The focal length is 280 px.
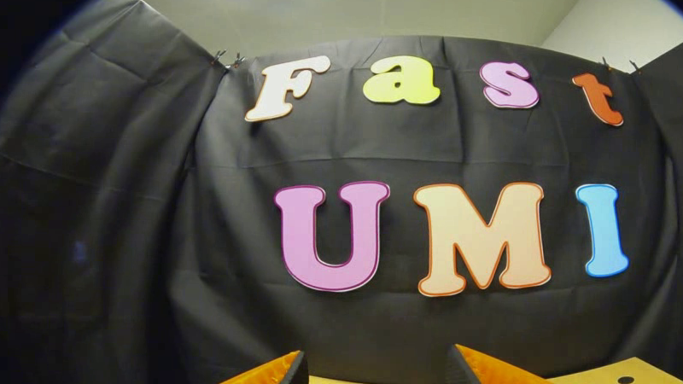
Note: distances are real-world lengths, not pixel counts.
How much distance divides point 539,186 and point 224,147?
0.918 m

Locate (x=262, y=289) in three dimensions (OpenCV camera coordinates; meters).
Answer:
(-0.221, 0.289, 0.671)

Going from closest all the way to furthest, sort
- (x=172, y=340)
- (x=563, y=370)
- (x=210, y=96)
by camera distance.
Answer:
(x=563, y=370) → (x=172, y=340) → (x=210, y=96)

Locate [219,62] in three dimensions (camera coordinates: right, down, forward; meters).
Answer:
(-0.543, -0.658, 0.986)

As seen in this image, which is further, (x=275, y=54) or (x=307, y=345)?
(x=275, y=54)

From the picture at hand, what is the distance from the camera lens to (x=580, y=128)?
1.878ft

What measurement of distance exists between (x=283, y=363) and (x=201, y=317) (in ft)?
2.361

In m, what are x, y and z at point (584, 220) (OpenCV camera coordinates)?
(0.609, 0.053, 0.485)

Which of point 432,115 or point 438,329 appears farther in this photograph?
point 432,115

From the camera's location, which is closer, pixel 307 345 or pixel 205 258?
pixel 307 345

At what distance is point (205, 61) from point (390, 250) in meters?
1.075

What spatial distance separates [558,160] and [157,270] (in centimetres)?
119.1

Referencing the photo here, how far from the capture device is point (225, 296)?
679 mm

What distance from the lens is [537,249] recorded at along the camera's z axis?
516mm

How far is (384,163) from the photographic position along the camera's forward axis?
68.8 centimetres

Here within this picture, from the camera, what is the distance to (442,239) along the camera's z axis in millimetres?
589

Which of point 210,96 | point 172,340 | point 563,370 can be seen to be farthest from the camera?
point 210,96

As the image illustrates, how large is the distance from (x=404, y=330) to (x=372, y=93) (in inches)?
30.65

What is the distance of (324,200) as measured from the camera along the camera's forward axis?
2.218ft

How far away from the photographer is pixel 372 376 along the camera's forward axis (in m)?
0.559

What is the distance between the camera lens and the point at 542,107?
25.40 inches

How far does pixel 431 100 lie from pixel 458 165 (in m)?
0.266

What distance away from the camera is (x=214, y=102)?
0.910 metres
